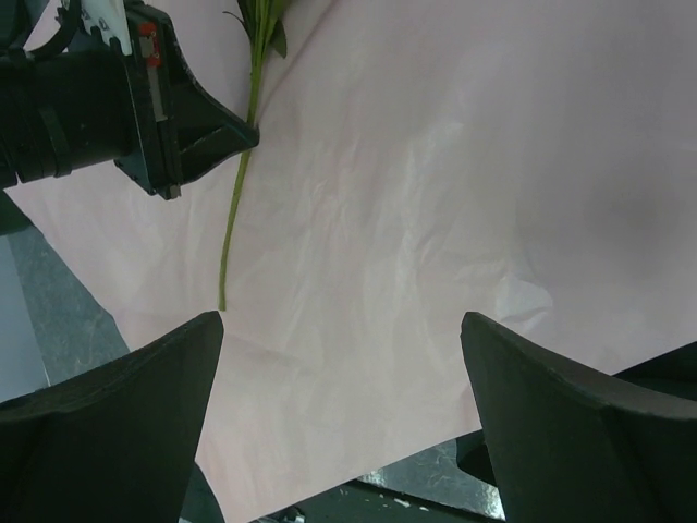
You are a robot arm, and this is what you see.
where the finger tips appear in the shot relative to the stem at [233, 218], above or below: below
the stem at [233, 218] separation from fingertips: 0.239 metres
